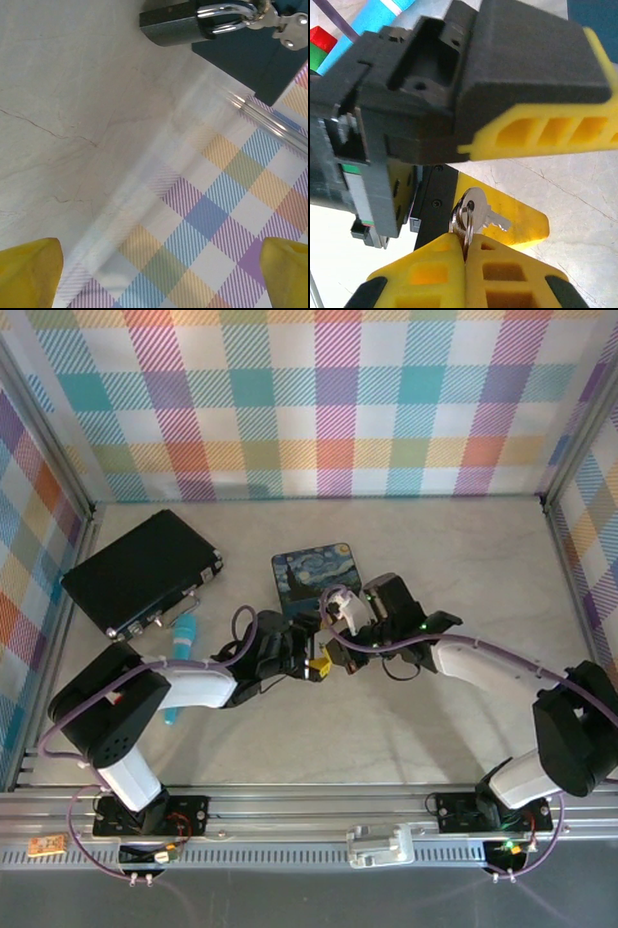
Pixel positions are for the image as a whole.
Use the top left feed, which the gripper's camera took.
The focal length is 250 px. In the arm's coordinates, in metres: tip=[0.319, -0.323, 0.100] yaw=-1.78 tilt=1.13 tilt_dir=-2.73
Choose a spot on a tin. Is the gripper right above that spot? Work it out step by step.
Tin: at (258, 51)
Going straight down, the gripper lands at: (19, 129)
Offset right in the image: about 0.113 m
Offset up in the image: about -0.016 m (measured parallel to the ground, though from here the point appears above the landing spot)
Image right, in the arm's axes = (cos(yaw), sin(yaw)) = (cos(-1.78), sin(-1.78)) = (-0.208, -0.978)
Image up, in the arm's axes = (-sin(yaw), cos(yaw)) = (0.978, -0.208)
Move = offset right * image right + offset up * image up = 0.113 * (-0.208, -0.978) + (-0.016) * (0.978, -0.208) = (-0.039, -0.107) m
Goal = tip + move = (0.319, -0.323) + (-0.039, -0.107) = (0.280, -0.430) m
Length of the move = sqrt((-0.039)^2 + (-0.107)^2) = 0.114 m
Lined up (within 0.02 m)? 0.114 >= 0.02, so no
